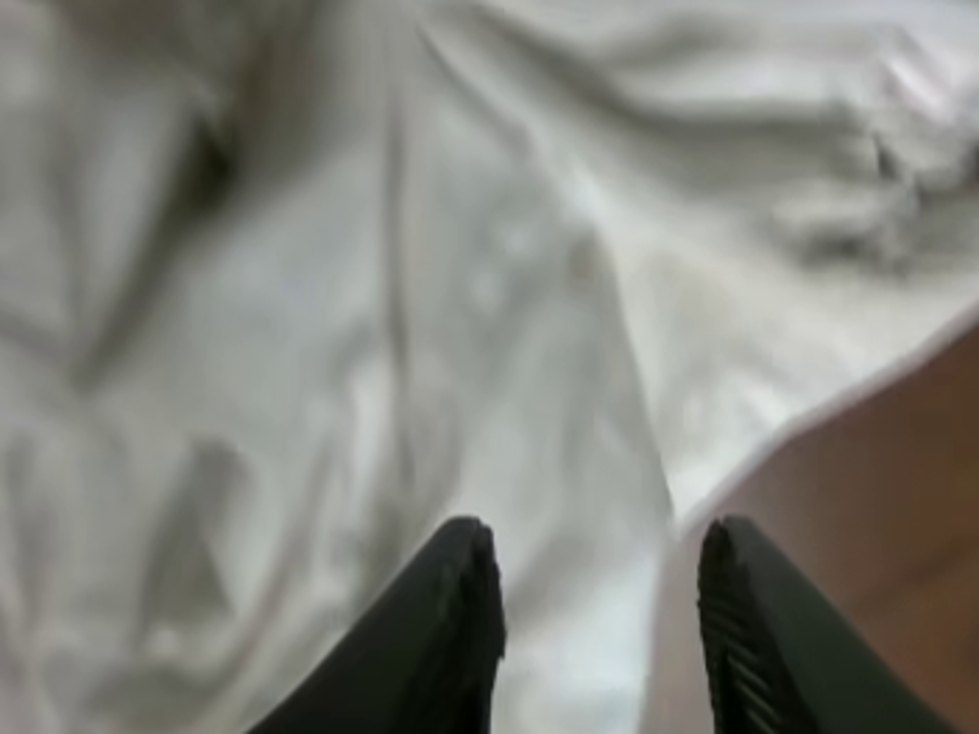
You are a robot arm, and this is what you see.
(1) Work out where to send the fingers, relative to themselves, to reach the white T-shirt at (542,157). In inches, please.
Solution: 0.4in to the left, then 0.5in up, then 3.2in forward
